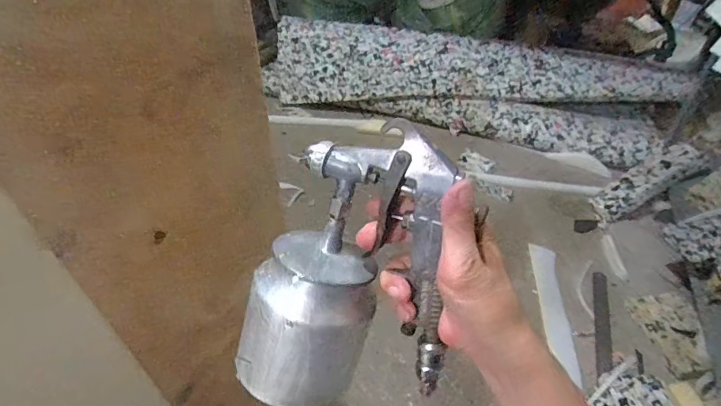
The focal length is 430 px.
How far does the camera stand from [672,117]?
1504 millimetres

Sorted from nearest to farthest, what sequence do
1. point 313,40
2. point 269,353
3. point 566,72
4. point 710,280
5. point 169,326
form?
point 269,353 < point 169,326 < point 710,280 < point 566,72 < point 313,40

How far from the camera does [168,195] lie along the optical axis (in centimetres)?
39.7

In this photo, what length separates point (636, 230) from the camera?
4.220 ft

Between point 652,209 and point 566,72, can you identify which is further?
point 566,72

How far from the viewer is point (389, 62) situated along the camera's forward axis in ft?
5.858

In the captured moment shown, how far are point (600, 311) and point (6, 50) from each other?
1.245 metres

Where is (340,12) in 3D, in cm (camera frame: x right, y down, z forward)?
(-9.1, -88.8, 207.2)

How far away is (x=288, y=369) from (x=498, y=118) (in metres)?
1.550

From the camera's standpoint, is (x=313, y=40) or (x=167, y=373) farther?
(x=313, y=40)

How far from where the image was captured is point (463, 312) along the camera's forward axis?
276 mm

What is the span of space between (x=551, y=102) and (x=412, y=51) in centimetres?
58.3

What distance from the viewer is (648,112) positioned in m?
1.564

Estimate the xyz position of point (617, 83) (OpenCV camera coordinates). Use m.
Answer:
(0.963, -0.443, 1.601)

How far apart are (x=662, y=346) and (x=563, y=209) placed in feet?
1.577

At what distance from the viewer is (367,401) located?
0.917 meters

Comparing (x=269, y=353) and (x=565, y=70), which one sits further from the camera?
(x=565, y=70)

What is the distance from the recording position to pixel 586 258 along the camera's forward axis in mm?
1215

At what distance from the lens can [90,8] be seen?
29.8 centimetres

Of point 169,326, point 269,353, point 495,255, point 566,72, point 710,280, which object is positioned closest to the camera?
point 495,255

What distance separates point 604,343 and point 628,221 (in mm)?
460

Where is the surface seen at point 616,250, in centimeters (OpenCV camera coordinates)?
(75.7, 14.1, 123.5)

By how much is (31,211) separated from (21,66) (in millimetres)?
91
